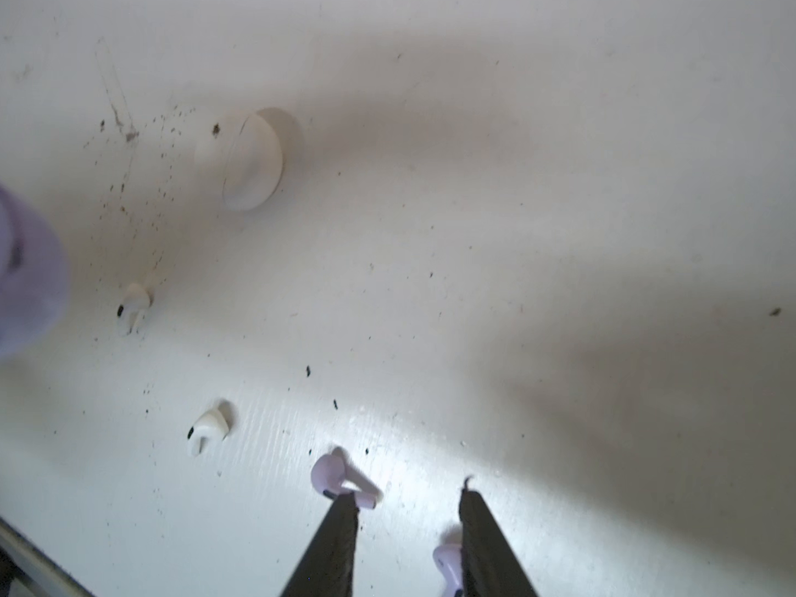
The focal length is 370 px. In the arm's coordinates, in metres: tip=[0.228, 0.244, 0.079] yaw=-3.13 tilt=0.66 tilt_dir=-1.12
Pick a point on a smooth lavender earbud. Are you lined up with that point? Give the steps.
Smooth lavender earbud: at (446, 553)
Spot straight below the gripper: (452, 447)
Gap right in the image: about -0.001 m
Gap up in the image: about -0.037 m
Image right, in the arm's axes = (cos(yaw), sin(yaw)) = (cos(-3.13), sin(-3.13)) = (-1.000, -0.012)
Image up, in the arm's axes = (-sin(yaw), cos(yaw)) = (0.012, -1.000)
Move = gap right * image right + gap up * image up = -0.001 * (-1.000, -0.012) + (-0.037) * (0.012, -1.000) = (0.001, 0.037) m
New position = tip + move = (0.228, 0.244) + (0.001, 0.037) = (0.229, 0.281) m
Distance to move = sqrt(0.001^2 + 0.037^2) = 0.037 m
Lined up (within 0.02 m)? 0.037 >= 0.02, so no
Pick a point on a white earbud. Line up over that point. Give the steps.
White earbud: at (134, 304)
Spot straight below the gripper: (452, 447)
Gap right in the image: about -0.184 m
Gap up in the image: about 0.064 m
Image right, in the arm's axes = (cos(yaw), sin(yaw)) = (cos(-3.13), sin(-3.13)) = (-1.000, -0.012)
Image up, in the arm's axes = (-sin(yaw), cos(yaw)) = (0.012, -1.000)
Move = gap right * image right + gap up * image up = -0.184 * (-1.000, -0.012) + 0.064 * (0.012, -1.000) = (0.185, -0.062) m
New position = tip + move = (0.228, 0.244) + (0.185, -0.062) = (0.413, 0.182) m
Distance to move = sqrt(0.185^2 + (-0.062)^2) = 0.195 m
Already lined up (within 0.02 m)? 0.195 >= 0.02, so no
